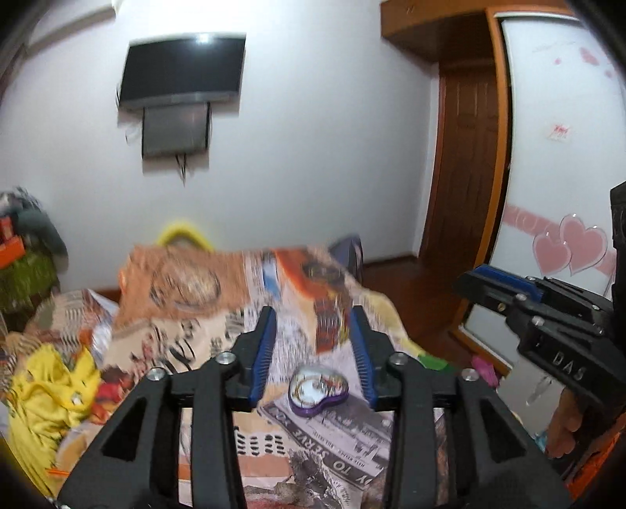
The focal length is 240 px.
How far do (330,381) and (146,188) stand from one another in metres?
1.37

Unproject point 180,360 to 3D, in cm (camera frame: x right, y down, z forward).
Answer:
(-24.9, 20.2, 36.9)

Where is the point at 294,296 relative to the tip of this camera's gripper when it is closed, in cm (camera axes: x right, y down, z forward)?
(-5.7, 9.7, 58.2)

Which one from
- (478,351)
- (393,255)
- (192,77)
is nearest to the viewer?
(192,77)

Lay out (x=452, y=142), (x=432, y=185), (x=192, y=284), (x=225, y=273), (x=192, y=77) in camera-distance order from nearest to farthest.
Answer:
1. (x=192, y=284)
2. (x=225, y=273)
3. (x=192, y=77)
4. (x=452, y=142)
5. (x=432, y=185)

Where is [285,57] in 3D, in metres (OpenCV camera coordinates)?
(-0.174, -1.222, 1.137)

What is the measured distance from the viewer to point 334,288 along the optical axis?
75.2 cm

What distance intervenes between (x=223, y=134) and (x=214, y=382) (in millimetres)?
1432

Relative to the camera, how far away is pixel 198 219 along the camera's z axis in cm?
132.5

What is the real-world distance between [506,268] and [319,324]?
1.05 meters

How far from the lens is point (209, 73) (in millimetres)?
957

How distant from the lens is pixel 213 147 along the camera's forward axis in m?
1.20

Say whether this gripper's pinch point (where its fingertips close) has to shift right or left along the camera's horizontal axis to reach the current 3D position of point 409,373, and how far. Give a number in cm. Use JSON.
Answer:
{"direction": "right", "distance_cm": 3.1}

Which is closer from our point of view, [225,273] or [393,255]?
[225,273]

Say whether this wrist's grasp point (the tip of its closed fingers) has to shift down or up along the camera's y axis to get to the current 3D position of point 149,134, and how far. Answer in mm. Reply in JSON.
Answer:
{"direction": "up", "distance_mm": 661}

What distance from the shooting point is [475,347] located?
3.517 ft

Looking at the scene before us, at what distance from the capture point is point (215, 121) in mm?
1148

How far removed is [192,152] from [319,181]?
84.2cm

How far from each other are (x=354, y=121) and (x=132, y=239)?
167.0 centimetres

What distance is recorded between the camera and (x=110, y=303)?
66.7 centimetres

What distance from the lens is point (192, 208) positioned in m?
1.28

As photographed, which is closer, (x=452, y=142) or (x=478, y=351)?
(x=478, y=351)

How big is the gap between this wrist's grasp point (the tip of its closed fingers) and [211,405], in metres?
0.08

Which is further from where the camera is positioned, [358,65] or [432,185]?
[432,185]

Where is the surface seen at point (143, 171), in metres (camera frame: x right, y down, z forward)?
(-0.970, -0.459, 1.064)

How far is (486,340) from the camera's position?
1.03 m

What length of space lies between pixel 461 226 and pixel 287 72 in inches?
68.59
